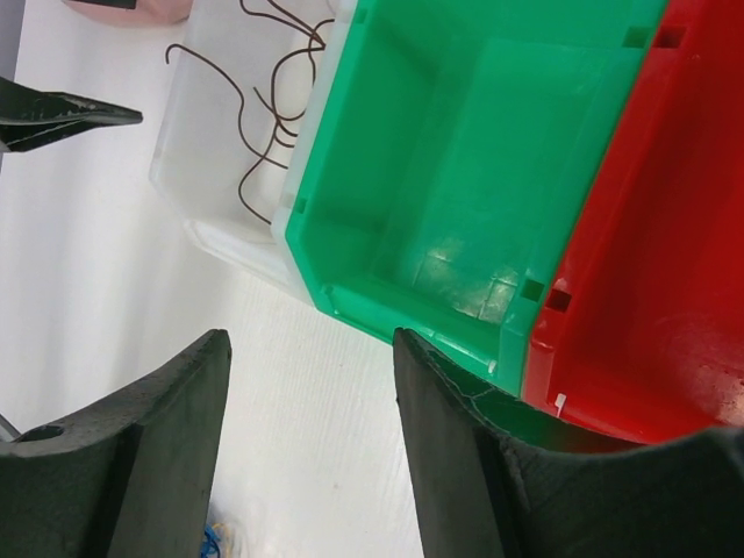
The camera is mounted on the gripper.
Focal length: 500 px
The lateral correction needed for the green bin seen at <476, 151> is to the right.
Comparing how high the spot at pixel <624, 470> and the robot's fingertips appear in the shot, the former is lower.
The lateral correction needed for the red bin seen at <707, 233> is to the right.
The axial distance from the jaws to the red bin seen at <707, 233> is 0.066 meters.
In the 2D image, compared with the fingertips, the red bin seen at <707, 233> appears higher.
